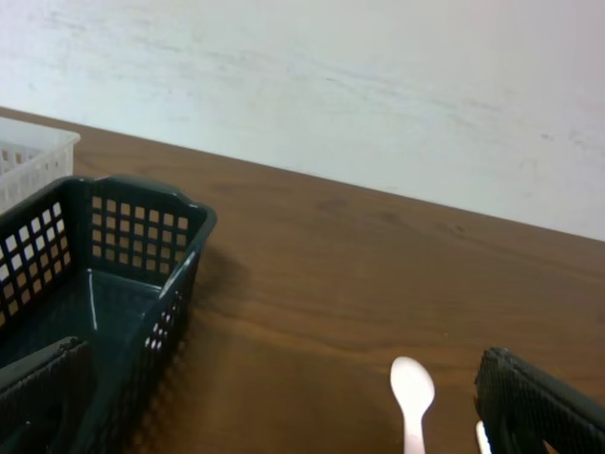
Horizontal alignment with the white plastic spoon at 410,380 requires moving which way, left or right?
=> right
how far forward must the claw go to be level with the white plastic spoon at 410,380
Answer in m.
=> 0.171 m
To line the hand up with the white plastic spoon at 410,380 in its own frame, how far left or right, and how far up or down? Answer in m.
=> right by 0.100 m, then down by 0.174 m
